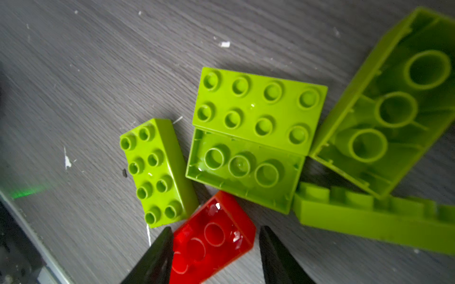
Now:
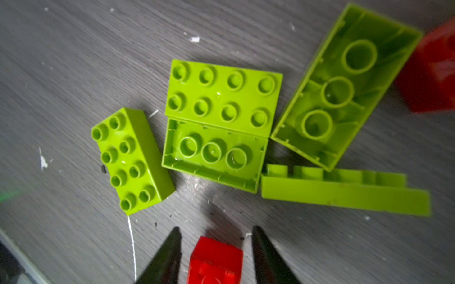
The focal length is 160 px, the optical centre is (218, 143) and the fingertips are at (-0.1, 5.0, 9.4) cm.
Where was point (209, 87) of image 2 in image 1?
[242, 98]
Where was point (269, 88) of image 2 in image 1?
[311, 102]
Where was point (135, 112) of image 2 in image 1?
[164, 122]
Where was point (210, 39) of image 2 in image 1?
[241, 45]
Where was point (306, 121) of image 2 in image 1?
[354, 140]
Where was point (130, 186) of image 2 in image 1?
[156, 199]
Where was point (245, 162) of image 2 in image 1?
[276, 179]
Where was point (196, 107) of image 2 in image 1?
[227, 119]
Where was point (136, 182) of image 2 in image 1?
[163, 197]
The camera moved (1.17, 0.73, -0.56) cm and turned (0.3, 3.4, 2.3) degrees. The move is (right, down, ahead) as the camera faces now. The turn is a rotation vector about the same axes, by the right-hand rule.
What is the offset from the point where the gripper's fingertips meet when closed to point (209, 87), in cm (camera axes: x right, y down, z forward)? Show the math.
In image 1: (242, 98)
Lens distortion: small
Without the rotation = (242, 98) rotated by (-0.3, -3.4, -2.3) degrees = (231, 98)
Disparity in x = 231 - 209 = 22 px
Pixels from centre = 231 - 218 = 13 px
Depth = (focal length * move right - pixels from centre * move ahead) / disparity = (160 * 1.17 - 13 * (-0.56)) / 22 = (187.2 - (-7.28)) / 22 = 194.48 / 22 = 8.8 cm
Right of the camera: about -0.5 cm
Down from the camera: about -2.9 cm
From the fingertips = (right, down, depth) - fingertips = (-0.5, -2.9, 8.8) - (-0.1, 5.0, 9.4) = (-0.4, -7.9, -0.6) cm
If I closed now, would that point be between the fingertips? no
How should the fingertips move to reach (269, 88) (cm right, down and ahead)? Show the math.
In image 1: (311, 102)
Lens distortion: small
Without the rotation = (311, 102) rotated by (-0.3, -3.4, -2.3) degrees = (297, 101)
Disparity in x = 297 - 269 = 28 px
Pixels from centre = 297 - 218 = 79 px
Depth = (focal length * move right - pixels from centre * move ahead) / disparity = (160 * 1.17 - 79 * (-0.56)) / 28 = (187.2 - (-44.24)) / 28 = 231.44 / 28 = 8.3 cm
Right of the camera = (x - centre x) * depth / focal length = (269 - 218) * 8.3 / 160 = 2.6 cm
Down from the camera = (y - centre y) * depth / focal length = (88 - 143) * 8.3 / 160 = -2.9 cm
From the fingertips = (right, down, depth) - fingertips = (2.6, -2.9, 8.3) - (-0.1, 5.0, 9.4) = (2.7, -7.9, -1.1) cm
If I closed now, would that point be between the fingertips? no
